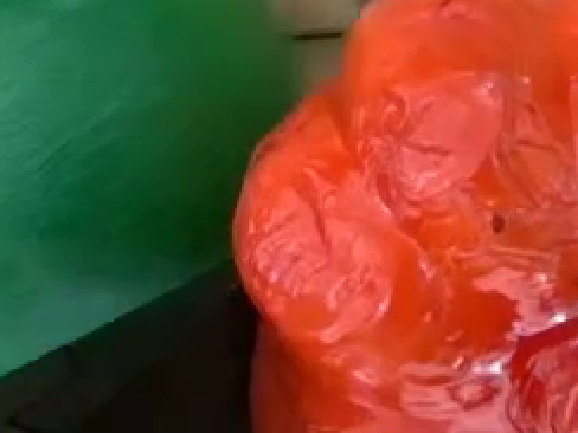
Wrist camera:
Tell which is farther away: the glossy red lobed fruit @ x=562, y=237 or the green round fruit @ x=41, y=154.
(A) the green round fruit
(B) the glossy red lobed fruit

(A)

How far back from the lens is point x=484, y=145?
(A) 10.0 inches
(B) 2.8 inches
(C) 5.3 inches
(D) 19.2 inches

(B)

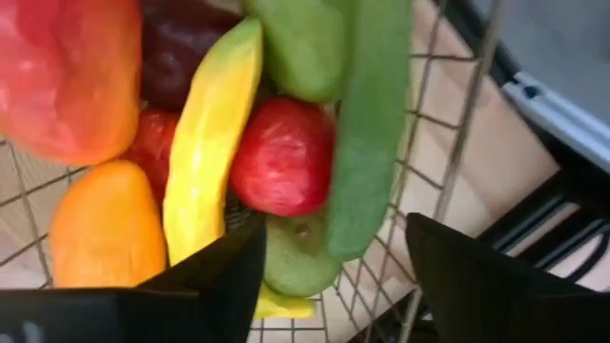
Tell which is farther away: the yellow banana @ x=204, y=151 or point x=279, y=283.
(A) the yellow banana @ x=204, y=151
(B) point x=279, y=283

(B)

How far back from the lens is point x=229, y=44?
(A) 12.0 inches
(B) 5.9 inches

(B)

